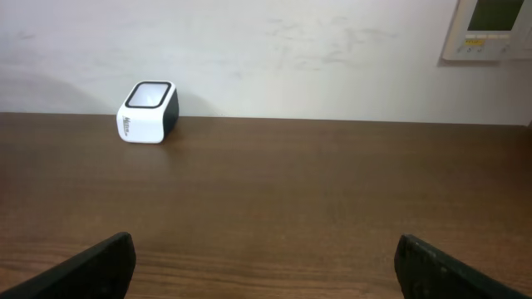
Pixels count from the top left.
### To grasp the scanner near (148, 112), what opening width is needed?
12 centimetres

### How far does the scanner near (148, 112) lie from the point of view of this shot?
50 centimetres

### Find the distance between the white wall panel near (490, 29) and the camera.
51 centimetres

